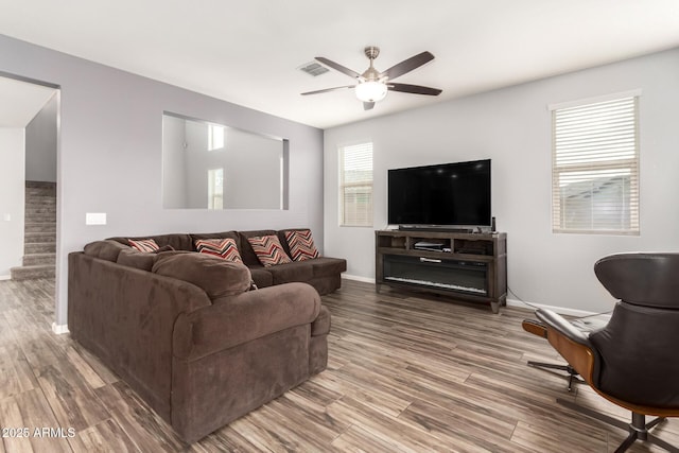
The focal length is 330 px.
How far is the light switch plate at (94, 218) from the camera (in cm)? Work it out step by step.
Edge pixels: (85, 219), (106, 218)
Real size ≈ 21.9 cm
Size in pixels = √((106 - 85)² + (219 - 218)²) = 21 px
Depth = focal length × real size / size in pixels = 330 × 21.9 / 21 = 344.1 cm
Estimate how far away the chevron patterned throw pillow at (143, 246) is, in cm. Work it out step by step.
Edge pixels: (129, 245), (158, 245)
Real size ≈ 29.7 cm
Size in pixels = 158 - 129 = 29 px
Depth = focal length × real size / size in pixels = 330 × 29.7 / 29 = 338.0 cm
